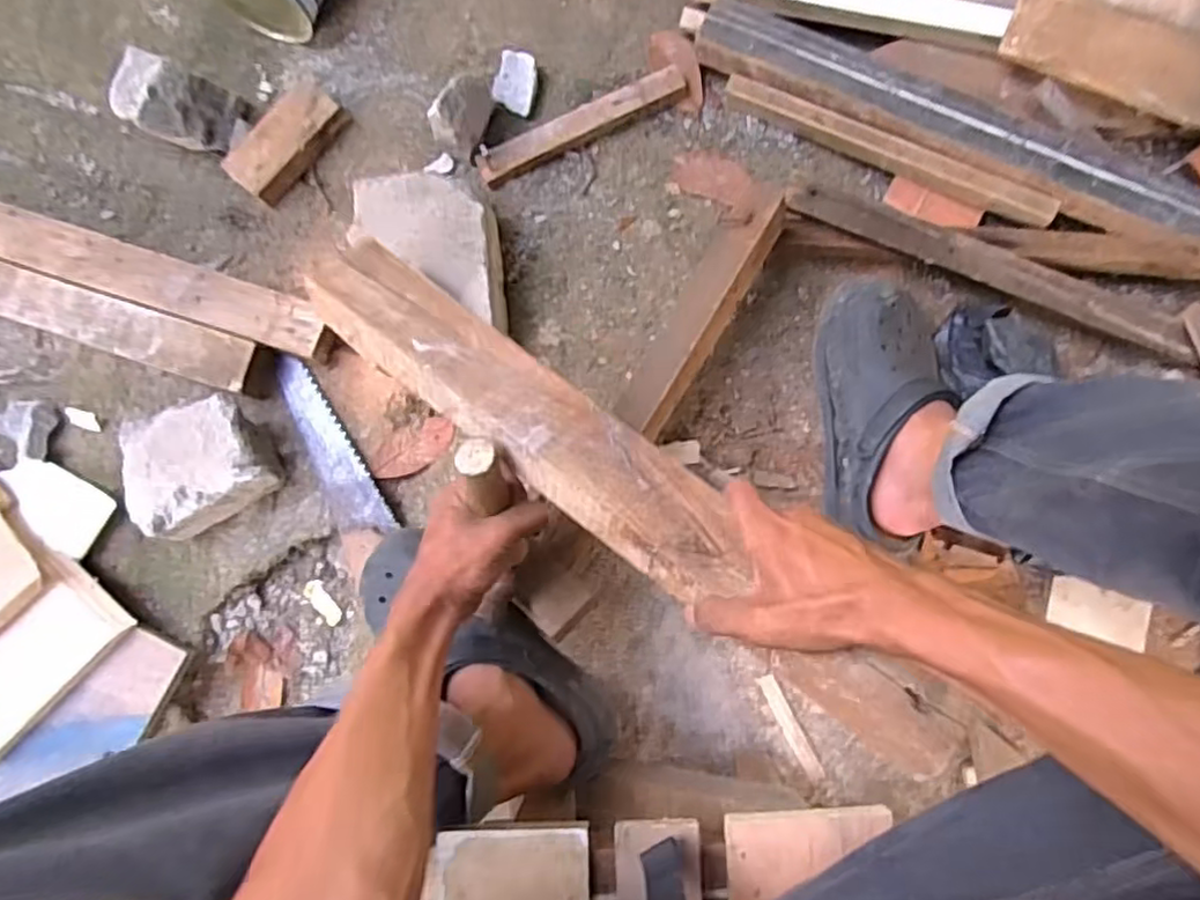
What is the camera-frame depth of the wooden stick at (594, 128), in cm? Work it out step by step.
Edge pixels: (480, 173), (684, 77)
Physical size across the line of sight ~ 24.5 cm
Size in pixels = sqrt((684 - 480)**2 + (173 - 77)**2) = 225 px
Focal length ~ 740 px
Depth = focal length * physical size / size in pixels = 740 * 24.5 / 225 = 80.6 cm
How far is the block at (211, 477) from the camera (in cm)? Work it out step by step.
Edge pixels: (123, 498), (272, 440)
Physical size across the line of sight ~ 16.3 cm
Size in pixels = sqrt((272 - 123)**2 + (498 - 440)**2) = 160 px
Depth = focal length * physical size / size in pixels = 740 * 16.3 / 160 = 75.4 cm
